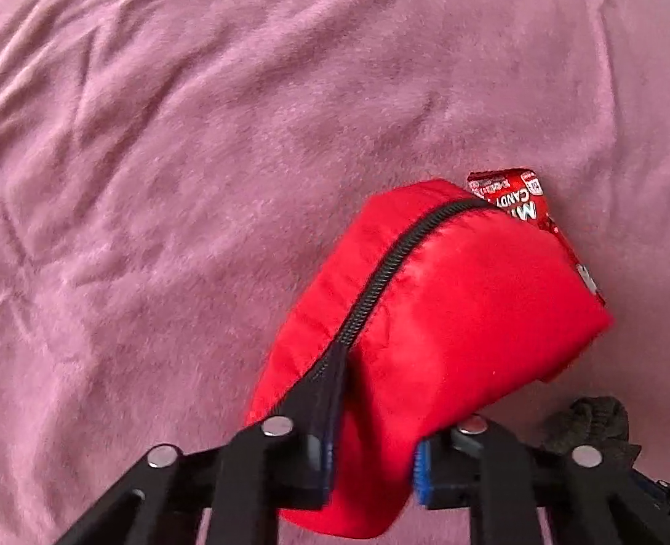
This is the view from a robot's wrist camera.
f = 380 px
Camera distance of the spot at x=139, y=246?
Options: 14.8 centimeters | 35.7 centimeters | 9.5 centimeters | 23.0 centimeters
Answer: 14.8 centimeters
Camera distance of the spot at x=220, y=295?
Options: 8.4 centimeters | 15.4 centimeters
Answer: 15.4 centimeters
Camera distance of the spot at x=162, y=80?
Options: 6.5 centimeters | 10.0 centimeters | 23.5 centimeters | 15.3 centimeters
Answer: 15.3 centimeters
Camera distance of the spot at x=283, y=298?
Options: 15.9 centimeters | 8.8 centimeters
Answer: 15.9 centimeters
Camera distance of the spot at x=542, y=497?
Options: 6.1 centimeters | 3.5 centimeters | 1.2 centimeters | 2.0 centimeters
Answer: 6.1 centimeters
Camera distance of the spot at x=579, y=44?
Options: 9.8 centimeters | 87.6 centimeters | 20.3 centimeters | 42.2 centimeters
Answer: 20.3 centimeters
